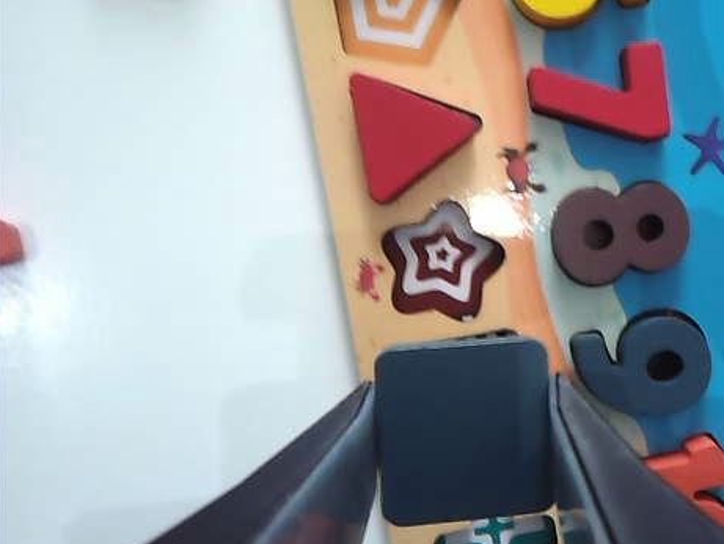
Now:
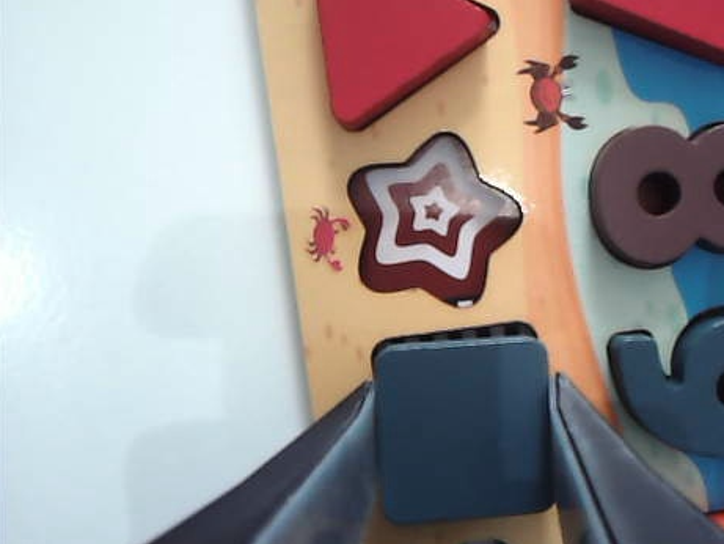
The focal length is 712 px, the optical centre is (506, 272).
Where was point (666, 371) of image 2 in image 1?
[613, 358]
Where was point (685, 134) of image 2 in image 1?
[616, 192]
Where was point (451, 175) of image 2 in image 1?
[453, 229]
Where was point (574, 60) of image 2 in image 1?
[535, 146]
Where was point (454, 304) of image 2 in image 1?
[460, 318]
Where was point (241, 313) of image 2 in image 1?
[316, 333]
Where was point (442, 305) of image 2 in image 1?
[451, 320]
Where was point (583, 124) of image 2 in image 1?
[544, 189]
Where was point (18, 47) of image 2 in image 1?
[159, 164]
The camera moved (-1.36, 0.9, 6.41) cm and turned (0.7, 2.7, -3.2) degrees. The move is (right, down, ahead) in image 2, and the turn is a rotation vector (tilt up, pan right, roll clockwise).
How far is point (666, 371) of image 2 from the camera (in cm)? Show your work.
In image 1: (613, 358)
Lens distortion: small
Without the rotation = (613, 358) rotated by (-0.7, -2.7, 3.2) degrees = (574, 371)
Shift in x = 574 - 666 = -92 px
Pixels from centre = 574 - 506 = 68 px
Depth = (focal length · move right - pixels from centre · move ahead) / shift = (712 · (-1.36) - 68 · 6.41) / (-92) = (-968.32 - 435.88) / (-92) = -1404.2 / (-92) = 15.3 cm
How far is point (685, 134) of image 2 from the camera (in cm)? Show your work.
In image 1: (616, 192)
Lens distortion: small
Without the rotation = (616, 192) rotated by (-0.7, -2.7, 3.2) degrees = (586, 207)
Shift in x = 586 - 685 = -99 px
Pixels from centre = 586 - 506 = 80 px
Depth = (focal length · move right - pixels from centre · move ahead) / shift = (712 · (-1.36) - 80 · 6.41) / (-99) = (-968.32 - 512.8) / (-99) = -1481.12 / (-99) = 15.0 cm
